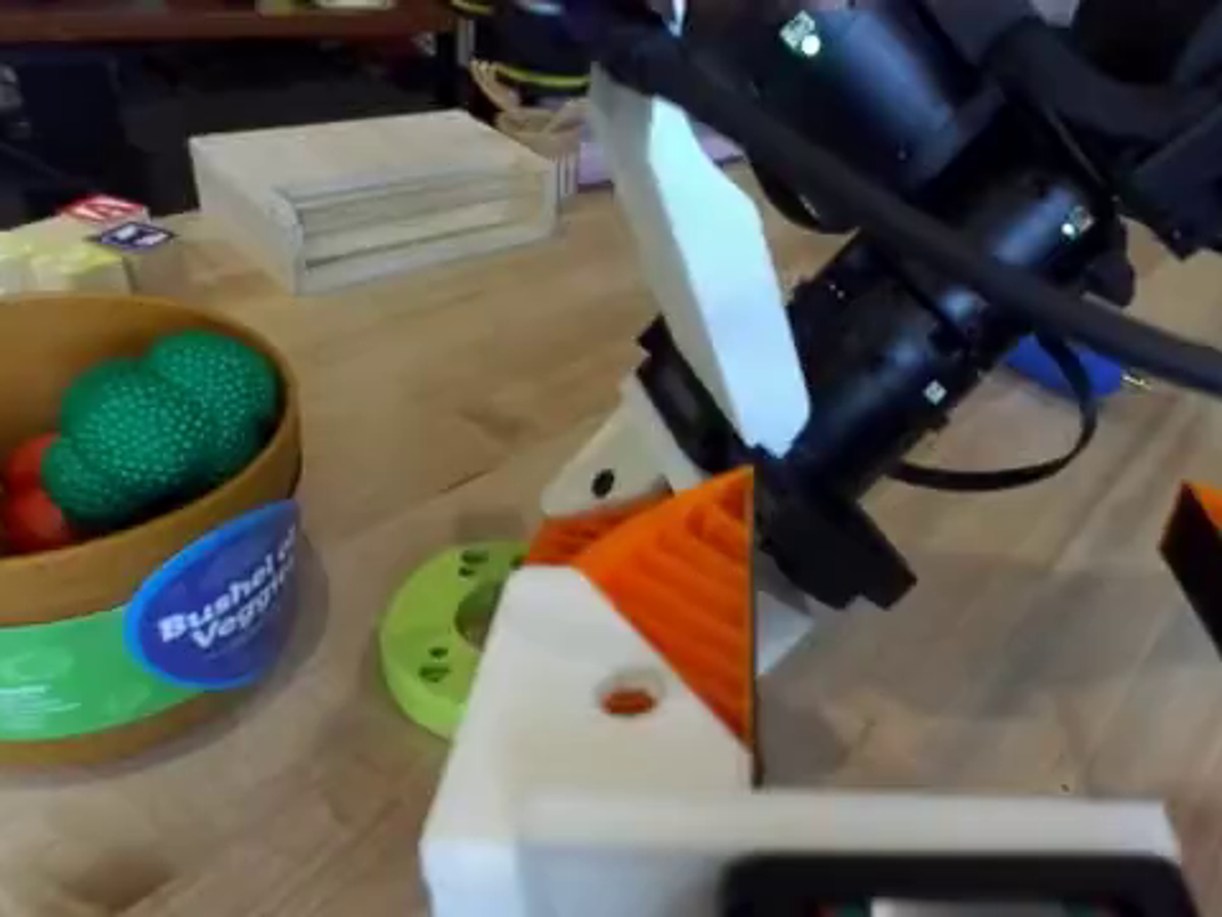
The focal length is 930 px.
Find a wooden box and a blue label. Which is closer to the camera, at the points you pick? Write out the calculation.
Wooden box: pixel (355, 202), depth ~ 54.5 cm
Blue label: pixel (207, 612), depth ~ 26.9 cm
Comparison: 26.9 < 54.5
Closer to the camera: blue label
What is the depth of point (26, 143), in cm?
126.9
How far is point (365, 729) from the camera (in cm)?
31.5
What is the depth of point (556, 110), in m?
0.666
